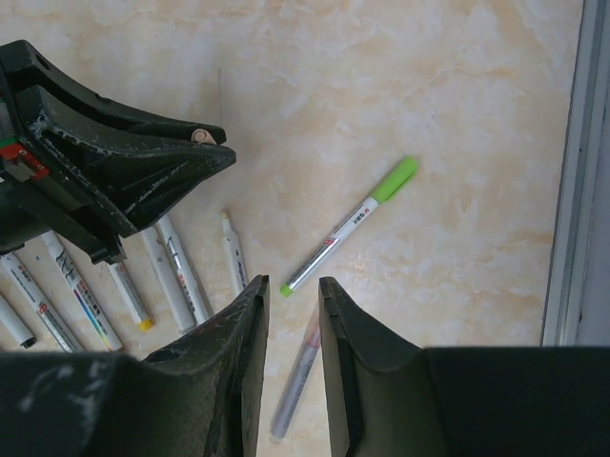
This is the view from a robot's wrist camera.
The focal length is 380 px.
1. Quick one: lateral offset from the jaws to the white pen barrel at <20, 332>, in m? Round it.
0.22 left
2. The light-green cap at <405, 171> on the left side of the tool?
No.
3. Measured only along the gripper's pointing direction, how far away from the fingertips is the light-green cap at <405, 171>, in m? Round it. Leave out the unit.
0.13
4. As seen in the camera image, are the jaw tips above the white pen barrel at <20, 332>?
Yes.
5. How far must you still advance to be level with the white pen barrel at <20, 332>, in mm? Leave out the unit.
44
